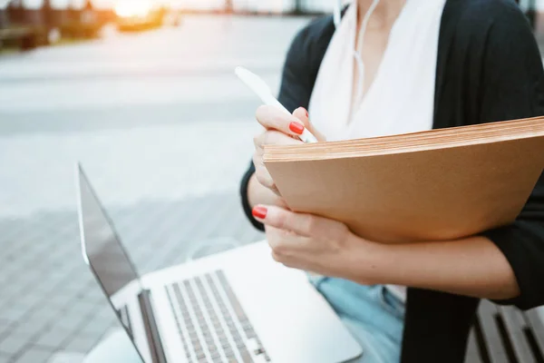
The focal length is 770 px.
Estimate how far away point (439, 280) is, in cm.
85.7
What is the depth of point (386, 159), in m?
0.718
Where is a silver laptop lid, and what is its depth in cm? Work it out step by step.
Position in the image: (103, 246)
Endpoints: (78, 164), (140, 355)
Span in the image = √((140 - 78)² + (355 - 164)²) = 201 px
Actual span ≈ 25.4 cm
Distance from the camera = focal length · actual span / span in the image = 770 · 25.4 / 201 = 97.3 cm
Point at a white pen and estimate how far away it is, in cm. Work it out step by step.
Position in the image: (267, 96)
Endpoints: (236, 67), (316, 142)
Span in the image = √((316 - 236)² + (142 - 67)²) = 110 px
Actual span ≈ 11.8 cm
Distance from the camera = focal length · actual span / span in the image = 770 · 11.8 / 110 = 82.6 cm
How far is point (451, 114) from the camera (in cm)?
93.0
